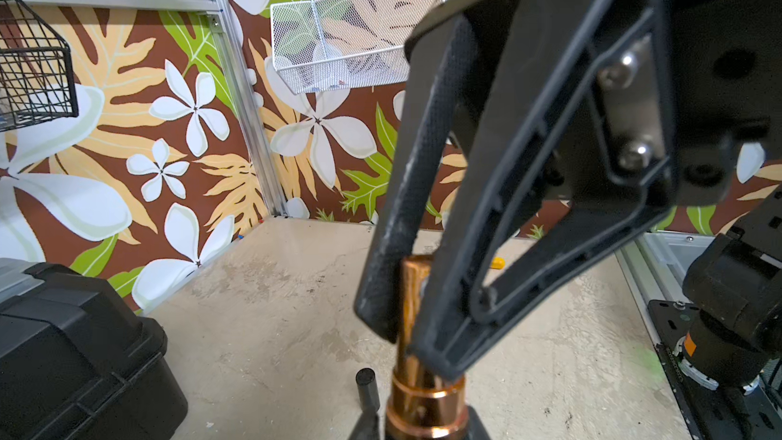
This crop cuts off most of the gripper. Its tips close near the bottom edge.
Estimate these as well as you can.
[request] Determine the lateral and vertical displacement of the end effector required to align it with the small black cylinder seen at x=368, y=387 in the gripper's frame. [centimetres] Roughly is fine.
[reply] 5 left, 17 down
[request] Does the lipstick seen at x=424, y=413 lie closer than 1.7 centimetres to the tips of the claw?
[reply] no
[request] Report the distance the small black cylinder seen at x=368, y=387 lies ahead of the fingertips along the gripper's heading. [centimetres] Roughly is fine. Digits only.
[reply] 16
